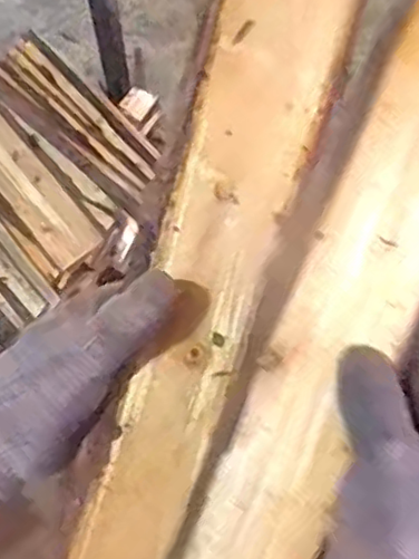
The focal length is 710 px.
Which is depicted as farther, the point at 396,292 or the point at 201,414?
the point at 201,414

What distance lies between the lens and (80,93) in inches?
52.30

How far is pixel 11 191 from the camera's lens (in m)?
1.132

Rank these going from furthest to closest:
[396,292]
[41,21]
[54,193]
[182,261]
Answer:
[41,21]
[54,193]
[182,261]
[396,292]

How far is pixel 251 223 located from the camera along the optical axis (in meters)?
0.390

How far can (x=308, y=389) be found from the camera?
343 mm

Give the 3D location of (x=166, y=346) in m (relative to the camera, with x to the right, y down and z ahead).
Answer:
(-0.023, 0.037, 0.384)

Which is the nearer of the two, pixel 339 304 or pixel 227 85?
pixel 339 304

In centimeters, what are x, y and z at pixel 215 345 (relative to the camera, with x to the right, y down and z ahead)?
(0.3, 3.6, 38.6)

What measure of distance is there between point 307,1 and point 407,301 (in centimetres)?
17.4

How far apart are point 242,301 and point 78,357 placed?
0.095 m

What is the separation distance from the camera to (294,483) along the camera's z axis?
1.122 ft

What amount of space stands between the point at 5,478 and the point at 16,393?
58 millimetres

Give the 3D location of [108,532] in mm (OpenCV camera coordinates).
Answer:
(-56, 140, 381)

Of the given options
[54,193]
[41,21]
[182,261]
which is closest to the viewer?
[182,261]

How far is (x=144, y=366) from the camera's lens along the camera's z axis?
1.246 feet

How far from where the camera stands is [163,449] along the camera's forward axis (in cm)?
38.5

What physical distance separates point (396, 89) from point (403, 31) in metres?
0.026

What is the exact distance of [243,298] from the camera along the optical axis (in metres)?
0.389

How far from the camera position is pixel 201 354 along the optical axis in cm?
38.5

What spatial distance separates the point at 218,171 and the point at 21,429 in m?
0.172

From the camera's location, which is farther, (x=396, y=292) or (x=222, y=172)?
(x=222, y=172)

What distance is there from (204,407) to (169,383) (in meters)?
0.024
